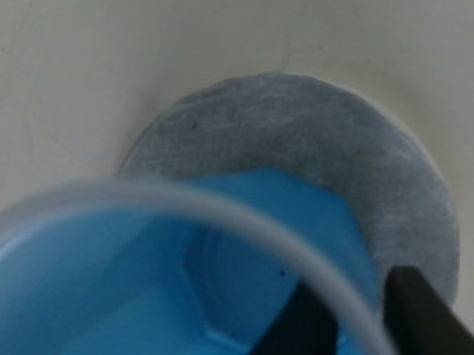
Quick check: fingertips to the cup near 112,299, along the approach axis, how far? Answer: 1 in.
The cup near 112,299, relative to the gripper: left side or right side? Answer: Left.
